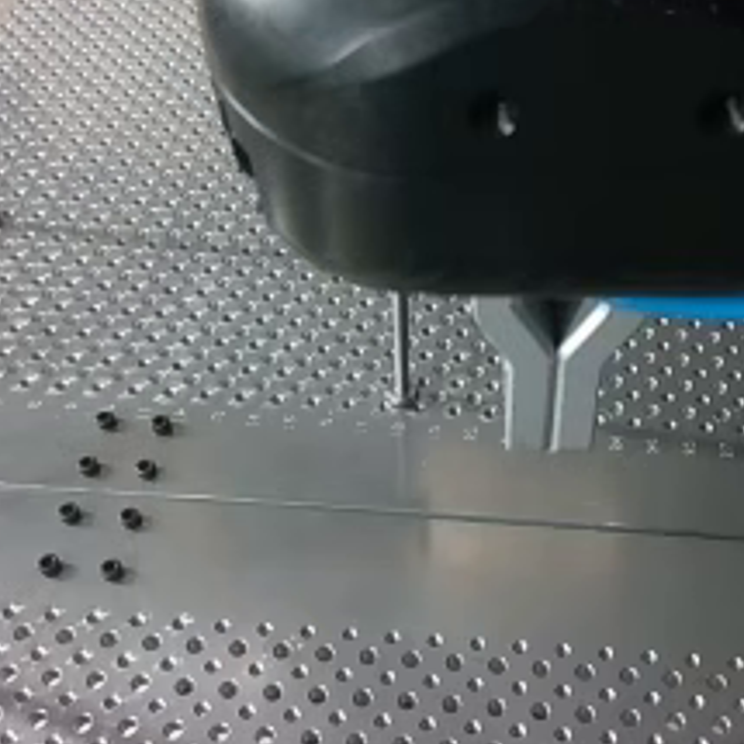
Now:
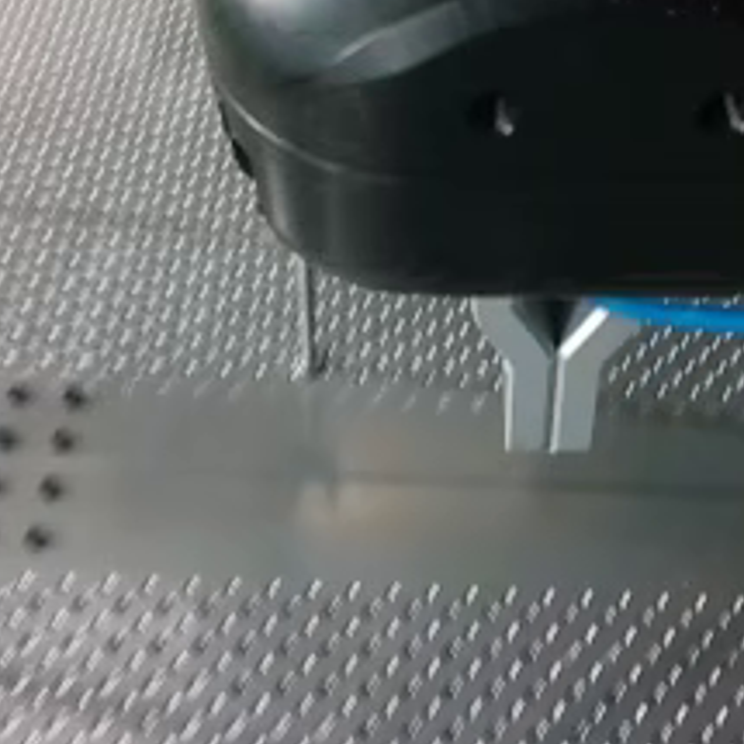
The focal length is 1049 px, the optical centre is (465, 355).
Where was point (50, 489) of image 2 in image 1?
[133, 520]
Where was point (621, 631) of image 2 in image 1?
[733, 700]
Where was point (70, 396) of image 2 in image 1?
[160, 422]
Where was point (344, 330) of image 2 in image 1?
[440, 360]
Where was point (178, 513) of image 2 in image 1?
[260, 547]
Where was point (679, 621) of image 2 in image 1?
out of view
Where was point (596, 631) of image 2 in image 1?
[705, 699]
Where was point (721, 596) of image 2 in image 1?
out of view
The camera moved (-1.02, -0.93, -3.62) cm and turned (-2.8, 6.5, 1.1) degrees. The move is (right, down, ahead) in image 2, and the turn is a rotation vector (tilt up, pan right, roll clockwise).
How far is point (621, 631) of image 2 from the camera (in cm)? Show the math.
In image 1: (733, 700)
Lens distortion: small
Without the rotation = (733, 700) rotated by (2.8, -6.5, -1.1) degrees = (612, 633)
Disparity in x = 612 - 621 = -9 px, too small to triangulate
Estimated depth: about 53.3 cm
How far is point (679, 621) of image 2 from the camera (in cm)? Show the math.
In image 1: out of view, so can't triangulate
Estimated depth: about 54.1 cm
